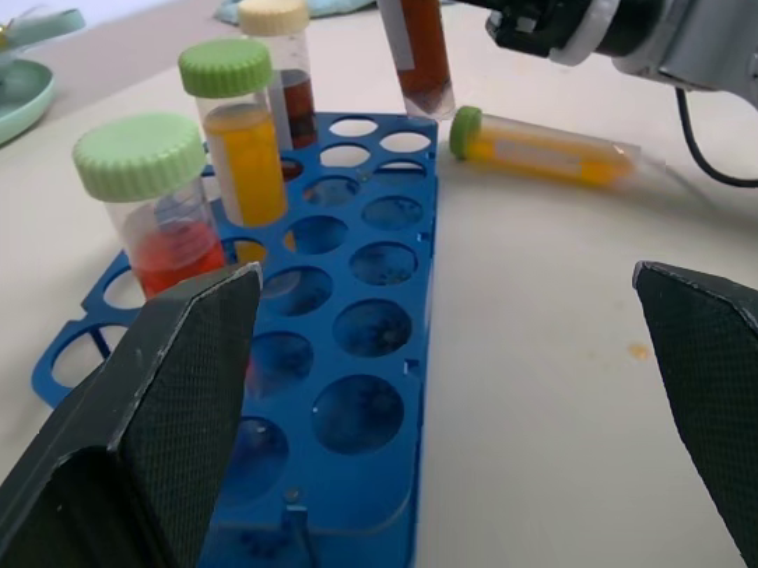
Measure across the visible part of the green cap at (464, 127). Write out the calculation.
Actual size ≈ 3.1 cm
Edges: (452, 152), (474, 108)
Size in the image = sqrt((474 - 452)^2 + (152 - 108)^2) = 49 px
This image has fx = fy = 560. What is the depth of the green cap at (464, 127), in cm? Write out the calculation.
Depth = focal length * actual size / size in the image = 560 * 3.1 / 49 = 35.4 cm
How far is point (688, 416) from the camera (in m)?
0.082
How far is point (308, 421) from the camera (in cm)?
16.3
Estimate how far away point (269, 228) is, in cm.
24.5
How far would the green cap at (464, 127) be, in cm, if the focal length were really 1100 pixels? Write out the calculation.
Depth = focal length * actual size / size in the image = 1100 * 3.1 / 49 = 69.6 cm
